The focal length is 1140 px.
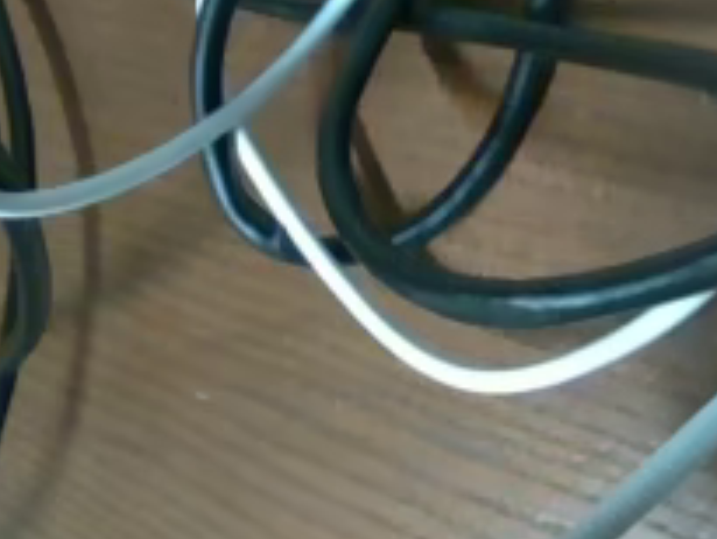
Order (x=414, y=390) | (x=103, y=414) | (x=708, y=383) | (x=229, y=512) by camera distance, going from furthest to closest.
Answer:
(x=103, y=414) > (x=229, y=512) > (x=414, y=390) > (x=708, y=383)

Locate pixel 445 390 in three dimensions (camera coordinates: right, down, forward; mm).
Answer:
(13, 18, 165)

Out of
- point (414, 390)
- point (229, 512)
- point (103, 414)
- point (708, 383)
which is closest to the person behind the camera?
point (708, 383)

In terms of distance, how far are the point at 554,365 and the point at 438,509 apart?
0.03 m

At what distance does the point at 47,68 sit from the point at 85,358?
0.06 meters

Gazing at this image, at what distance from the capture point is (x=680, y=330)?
144 millimetres

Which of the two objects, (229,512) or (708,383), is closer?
(708,383)

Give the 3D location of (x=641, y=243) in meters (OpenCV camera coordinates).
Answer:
(0.037, -0.003, 0.149)

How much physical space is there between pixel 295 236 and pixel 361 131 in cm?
1.9

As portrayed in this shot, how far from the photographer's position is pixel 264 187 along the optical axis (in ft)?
0.60

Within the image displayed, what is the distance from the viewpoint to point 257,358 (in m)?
0.19

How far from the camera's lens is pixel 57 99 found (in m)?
0.22

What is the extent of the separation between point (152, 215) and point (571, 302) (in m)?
0.10

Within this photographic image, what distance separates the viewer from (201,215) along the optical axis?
7.81 inches

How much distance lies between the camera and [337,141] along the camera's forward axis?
173 millimetres

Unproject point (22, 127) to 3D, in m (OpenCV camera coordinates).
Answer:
(-0.065, -0.027, 0.227)

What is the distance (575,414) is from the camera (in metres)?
0.15

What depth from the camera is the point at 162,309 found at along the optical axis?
202 millimetres

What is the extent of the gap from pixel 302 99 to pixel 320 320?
0.04m

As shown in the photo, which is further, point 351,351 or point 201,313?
point 201,313

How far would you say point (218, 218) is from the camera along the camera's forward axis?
19.5 centimetres

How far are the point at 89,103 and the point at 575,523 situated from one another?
4.88 inches

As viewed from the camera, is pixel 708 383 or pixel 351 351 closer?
pixel 708 383
